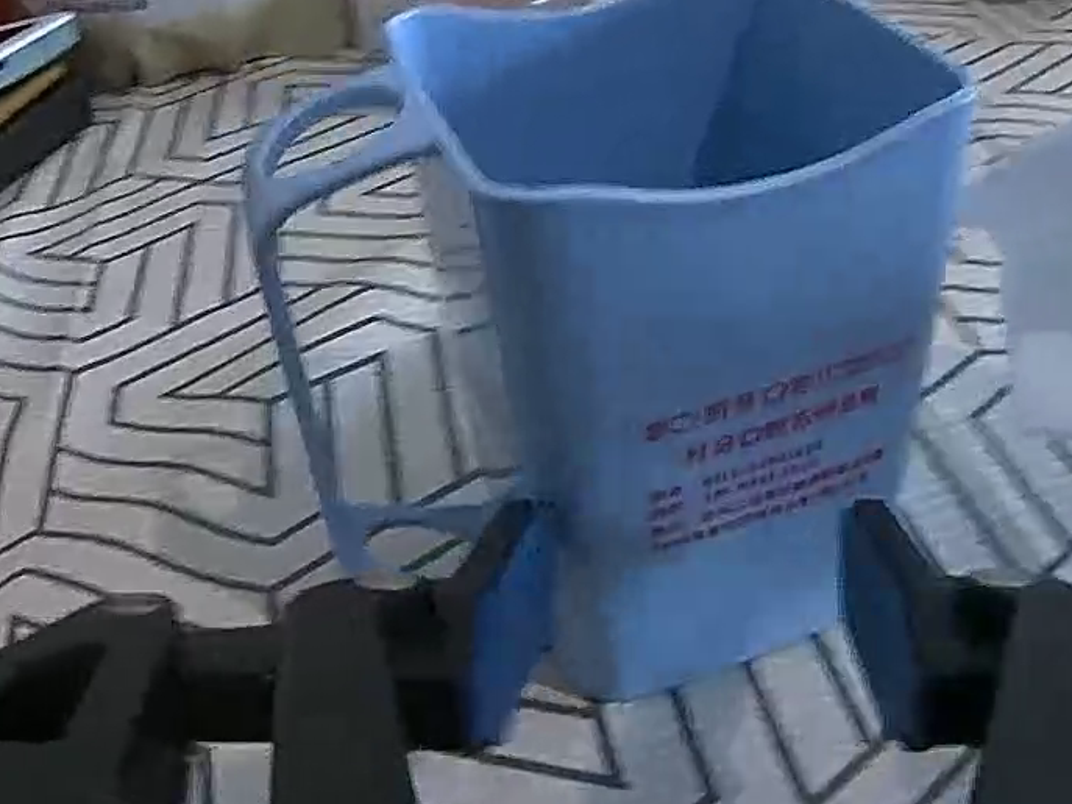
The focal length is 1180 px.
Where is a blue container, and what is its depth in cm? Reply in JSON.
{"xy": [674, 358], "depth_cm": 13.1}
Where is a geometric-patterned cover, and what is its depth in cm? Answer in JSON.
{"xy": [50, 414], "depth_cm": 22.9}
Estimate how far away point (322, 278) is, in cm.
27.4
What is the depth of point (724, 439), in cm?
14.2
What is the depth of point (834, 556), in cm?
16.8
